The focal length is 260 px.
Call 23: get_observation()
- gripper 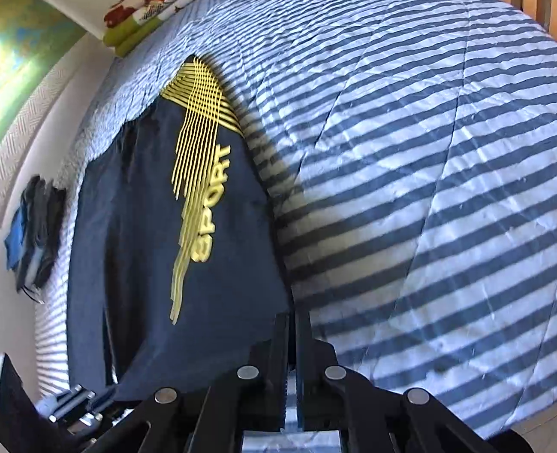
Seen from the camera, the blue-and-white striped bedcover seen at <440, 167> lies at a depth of 15.5 centimetres.
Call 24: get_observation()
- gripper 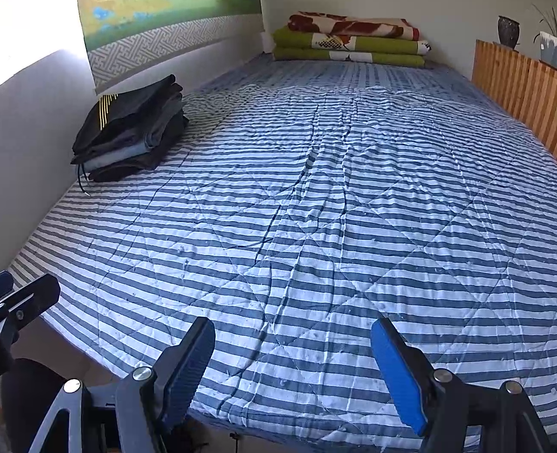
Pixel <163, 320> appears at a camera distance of 27.4 centimetres.
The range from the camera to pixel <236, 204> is 40.5 centimetres.
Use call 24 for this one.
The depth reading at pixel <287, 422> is 17.0 centimetres.
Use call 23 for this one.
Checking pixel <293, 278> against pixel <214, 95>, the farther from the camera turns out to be pixel <214, 95>.
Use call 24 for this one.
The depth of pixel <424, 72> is 105.7 centimetres.
